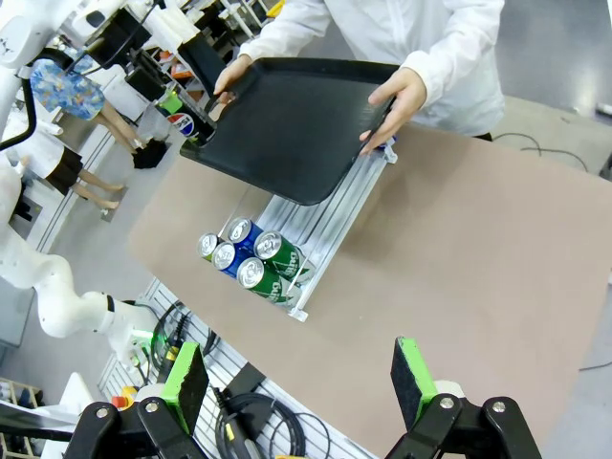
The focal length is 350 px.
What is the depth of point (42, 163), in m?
2.336
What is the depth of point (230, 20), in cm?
294.5
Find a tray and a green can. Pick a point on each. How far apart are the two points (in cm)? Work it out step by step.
Tray: pixel (285, 138), depth ≈ 58.5 cm
Green can: pixel (255, 276), depth ≈ 54.0 cm
Offset across the image ≈ 23.7 cm
Depth offset = 58.5 − 54.0 = 4.5 cm
Straight-line distance = √(offset across the image² + depth offset²) = √(23.7² + 4.5²) = 24.1 cm
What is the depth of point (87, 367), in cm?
231.0
